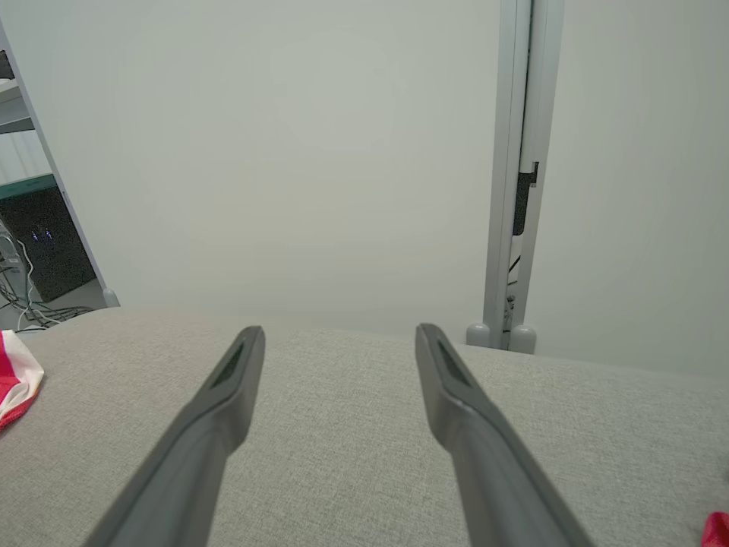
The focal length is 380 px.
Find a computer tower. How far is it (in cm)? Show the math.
Pixel: (33, 213)
Edges: (13, 197), (56, 297)
Apparent size = sqrt((56 - 13)**2 + (297 - 197)**2) = 109 px
True size ~ 45.4 cm
Depth = focal length * true size / apparent size = 380 * 45.4 / 109 = 158.3 cm
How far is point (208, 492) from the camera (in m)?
0.067
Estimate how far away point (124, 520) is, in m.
0.054
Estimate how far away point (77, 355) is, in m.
0.438
